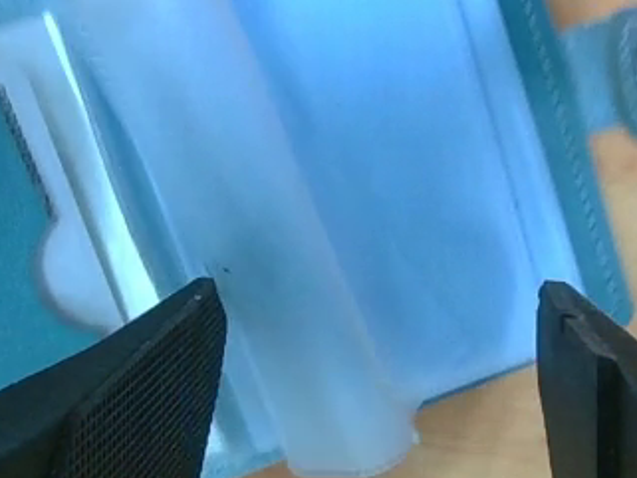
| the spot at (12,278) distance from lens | 15.6 centimetres |
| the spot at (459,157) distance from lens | 16.5 centimetres |
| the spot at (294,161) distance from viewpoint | 16.1 centimetres |
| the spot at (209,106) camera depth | 15.3 centimetres |
